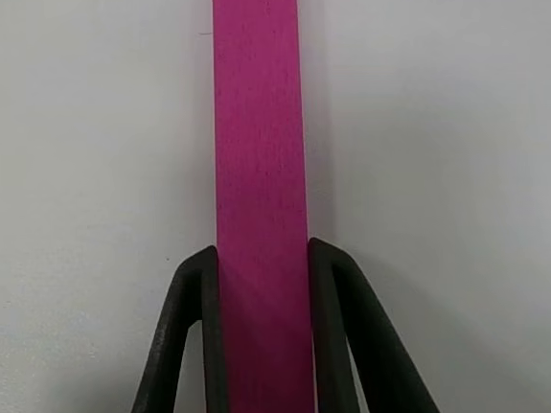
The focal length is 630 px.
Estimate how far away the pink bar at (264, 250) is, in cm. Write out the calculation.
Actual size ≈ 1.8 cm
Edge pixels: (216, 253), (308, 249)
Apparent size = √((308 − 216)² + (253 − 249)²) = 92 px
Distance from the camera = focal length × actual size / apparent size = 630 × 1.8 / 92 = 12.3 cm
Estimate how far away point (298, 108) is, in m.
0.125
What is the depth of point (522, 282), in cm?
12.5
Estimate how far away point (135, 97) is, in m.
0.134
